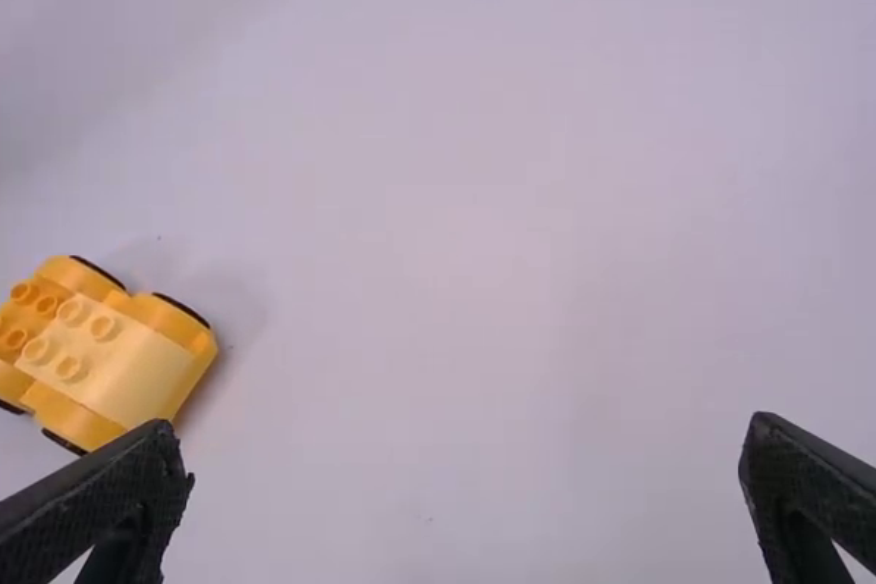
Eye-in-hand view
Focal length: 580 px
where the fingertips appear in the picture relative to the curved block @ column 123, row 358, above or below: below
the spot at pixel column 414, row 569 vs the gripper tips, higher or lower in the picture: lower
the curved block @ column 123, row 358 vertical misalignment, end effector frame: 2.0in down
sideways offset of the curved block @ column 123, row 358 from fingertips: 4.6in to the left
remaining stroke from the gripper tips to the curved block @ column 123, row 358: 3.5in
